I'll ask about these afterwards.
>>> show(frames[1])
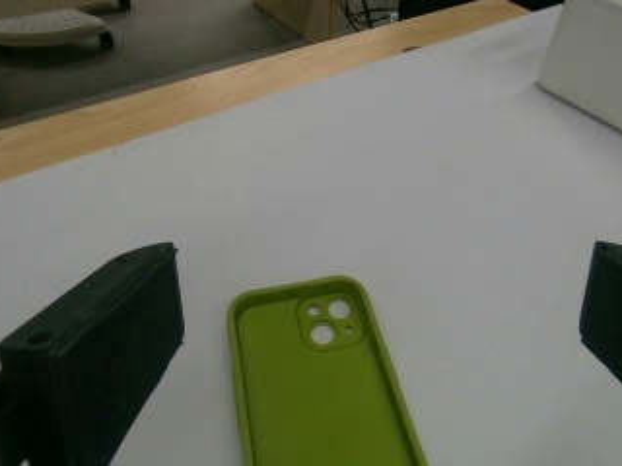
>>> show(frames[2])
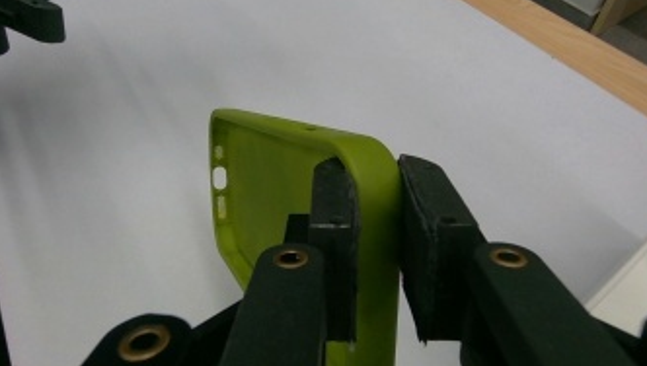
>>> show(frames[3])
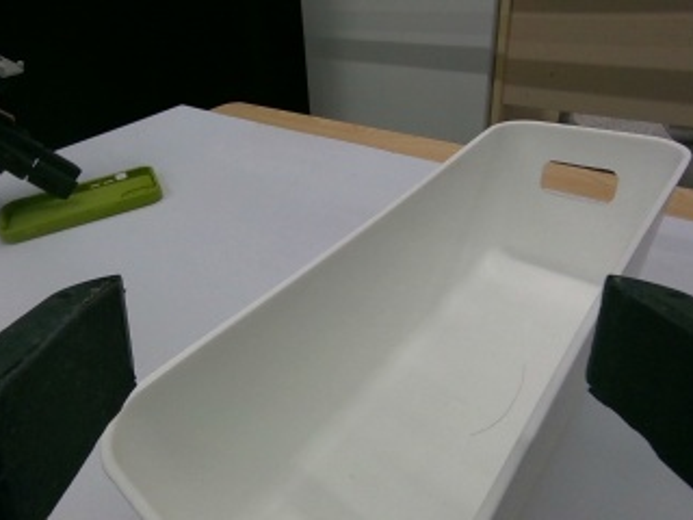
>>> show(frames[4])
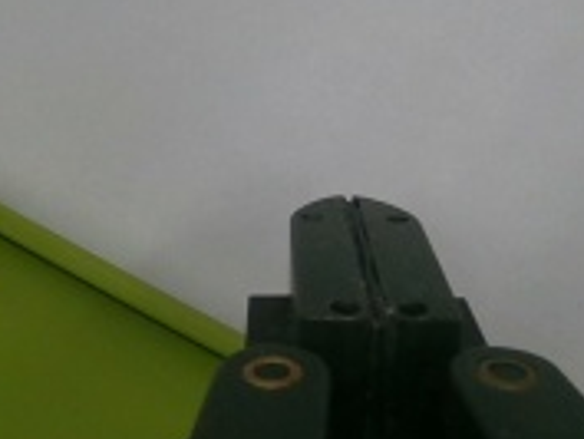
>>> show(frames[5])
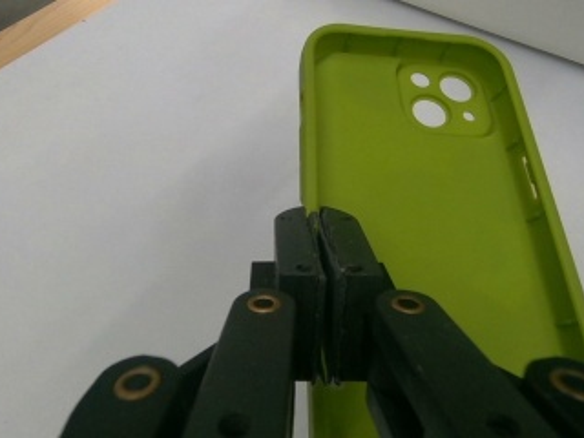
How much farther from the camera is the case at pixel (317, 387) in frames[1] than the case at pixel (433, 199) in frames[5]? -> 98mm
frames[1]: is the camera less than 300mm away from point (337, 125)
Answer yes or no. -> no
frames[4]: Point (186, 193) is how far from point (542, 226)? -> 62mm
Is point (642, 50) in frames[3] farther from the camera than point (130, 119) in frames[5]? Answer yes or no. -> yes
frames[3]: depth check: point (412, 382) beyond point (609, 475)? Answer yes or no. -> yes
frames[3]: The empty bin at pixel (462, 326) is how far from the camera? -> 281mm
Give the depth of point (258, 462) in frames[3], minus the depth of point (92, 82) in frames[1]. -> -1334mm
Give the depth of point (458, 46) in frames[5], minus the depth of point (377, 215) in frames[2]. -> 51mm
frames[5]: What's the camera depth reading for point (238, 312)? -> 68mm
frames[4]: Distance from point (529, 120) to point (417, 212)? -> 27mm
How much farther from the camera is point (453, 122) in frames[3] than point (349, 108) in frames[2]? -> 1188mm
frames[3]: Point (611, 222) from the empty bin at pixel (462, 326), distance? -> 105mm
